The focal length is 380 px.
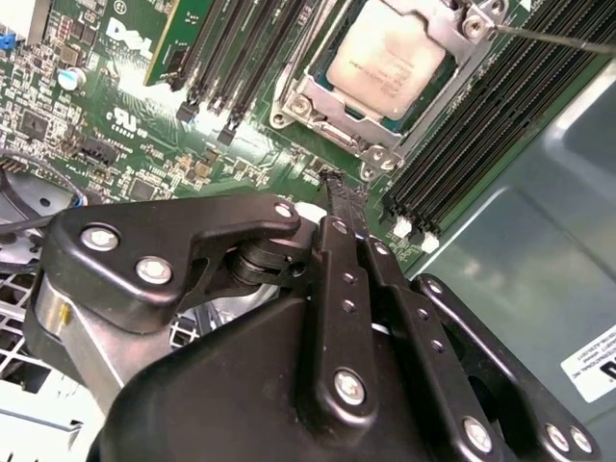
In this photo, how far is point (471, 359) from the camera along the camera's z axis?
10.4cm

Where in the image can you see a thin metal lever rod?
[563, 40]

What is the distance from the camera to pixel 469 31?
0.165m

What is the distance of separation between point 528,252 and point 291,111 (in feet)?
0.423

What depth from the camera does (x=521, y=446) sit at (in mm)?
80

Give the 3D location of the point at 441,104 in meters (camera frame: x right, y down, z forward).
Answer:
(0.066, -0.061, 0.186)

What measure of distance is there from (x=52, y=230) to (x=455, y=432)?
0.078 meters

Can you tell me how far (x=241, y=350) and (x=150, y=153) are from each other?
6.30 inches

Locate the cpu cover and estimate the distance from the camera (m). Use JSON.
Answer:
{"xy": [310, 99], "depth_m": 0.180}

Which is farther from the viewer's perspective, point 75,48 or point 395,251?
point 395,251

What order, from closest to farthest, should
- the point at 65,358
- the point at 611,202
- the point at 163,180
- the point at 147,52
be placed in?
the point at 65,358
the point at 611,202
the point at 147,52
the point at 163,180

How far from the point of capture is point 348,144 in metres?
0.193

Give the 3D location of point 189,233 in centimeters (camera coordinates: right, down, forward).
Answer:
(-2.6, 0.1, 8.4)

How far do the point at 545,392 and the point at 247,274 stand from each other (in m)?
0.083

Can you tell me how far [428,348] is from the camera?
0.268ft

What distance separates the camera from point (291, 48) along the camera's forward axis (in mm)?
171

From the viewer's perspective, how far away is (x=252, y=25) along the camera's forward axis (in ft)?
0.539

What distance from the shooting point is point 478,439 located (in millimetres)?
64
